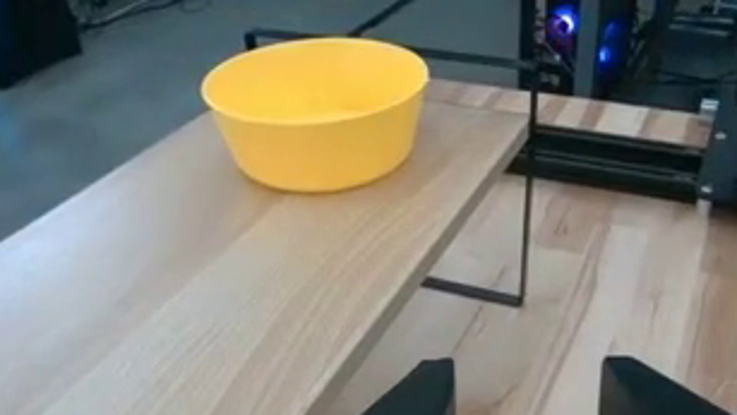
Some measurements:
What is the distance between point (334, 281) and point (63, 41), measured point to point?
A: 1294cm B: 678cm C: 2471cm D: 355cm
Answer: D
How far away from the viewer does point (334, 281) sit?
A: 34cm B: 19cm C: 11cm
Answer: A
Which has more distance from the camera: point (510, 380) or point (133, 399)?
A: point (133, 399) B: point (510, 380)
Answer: B
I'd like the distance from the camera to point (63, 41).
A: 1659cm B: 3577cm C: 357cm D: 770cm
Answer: C
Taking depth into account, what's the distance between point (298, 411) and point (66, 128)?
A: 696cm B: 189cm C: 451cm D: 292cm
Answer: D
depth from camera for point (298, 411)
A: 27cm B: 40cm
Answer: A
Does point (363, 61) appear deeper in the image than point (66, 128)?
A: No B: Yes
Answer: A
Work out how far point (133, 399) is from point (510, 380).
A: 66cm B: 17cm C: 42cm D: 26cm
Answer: D
